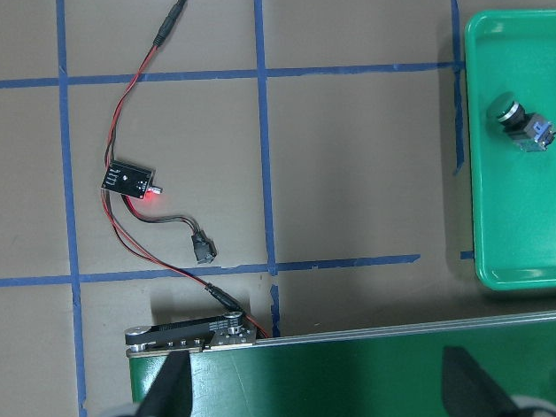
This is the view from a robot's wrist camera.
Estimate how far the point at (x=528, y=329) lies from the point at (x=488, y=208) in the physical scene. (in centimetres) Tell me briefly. ~14.9 centimetres
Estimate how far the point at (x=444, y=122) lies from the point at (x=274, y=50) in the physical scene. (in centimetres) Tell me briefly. ~22.8 centimetres
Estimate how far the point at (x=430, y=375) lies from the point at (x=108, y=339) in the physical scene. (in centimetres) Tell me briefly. ~37.6 centimetres
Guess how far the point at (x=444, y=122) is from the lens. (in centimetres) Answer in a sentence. I'd say 51.2 centimetres.
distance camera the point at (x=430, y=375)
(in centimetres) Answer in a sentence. The depth is 44.0 centimetres.
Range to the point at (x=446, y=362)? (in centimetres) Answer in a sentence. Its depth is about 14.0 centimetres.
